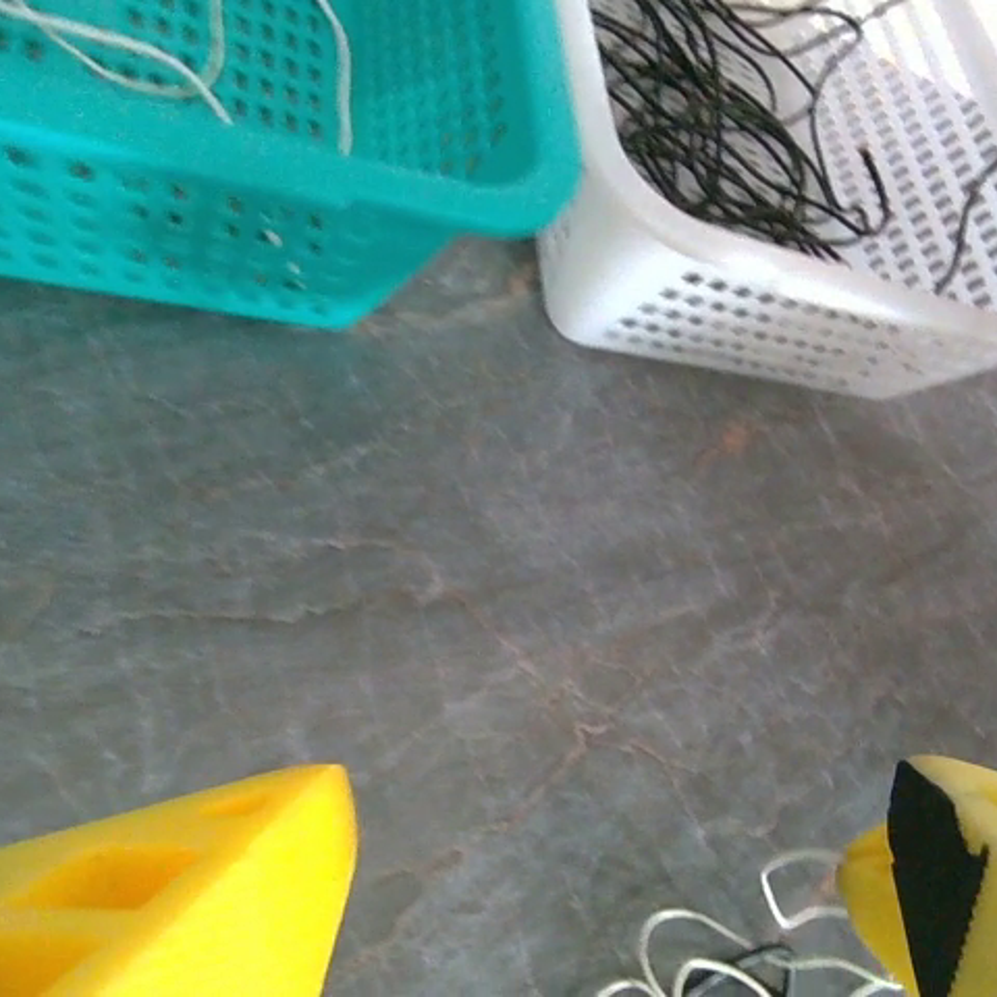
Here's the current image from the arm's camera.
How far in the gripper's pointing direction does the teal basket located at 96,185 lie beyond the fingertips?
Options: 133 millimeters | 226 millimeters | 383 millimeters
133 millimeters
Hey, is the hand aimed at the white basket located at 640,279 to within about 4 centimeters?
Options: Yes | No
Yes
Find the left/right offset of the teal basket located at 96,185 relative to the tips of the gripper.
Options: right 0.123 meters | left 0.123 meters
left 0.123 meters
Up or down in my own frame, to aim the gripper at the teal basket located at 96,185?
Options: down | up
up
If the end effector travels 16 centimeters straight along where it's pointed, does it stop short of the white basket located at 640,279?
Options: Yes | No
Yes
